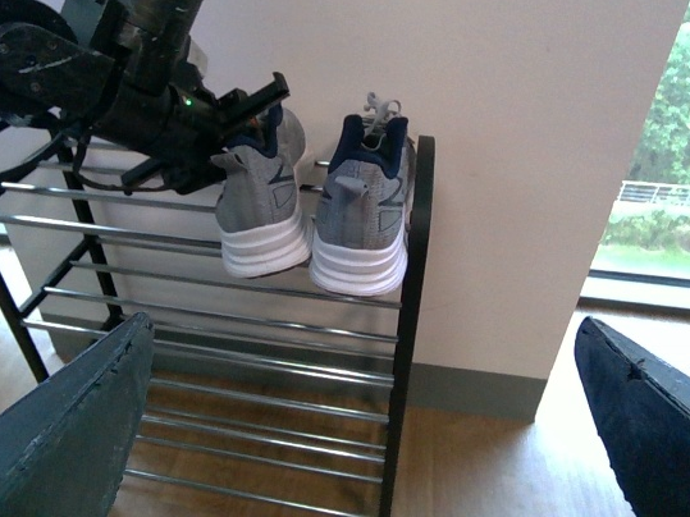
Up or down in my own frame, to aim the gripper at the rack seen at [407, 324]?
down
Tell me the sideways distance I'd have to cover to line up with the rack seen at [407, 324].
right by 7.5 centimetres
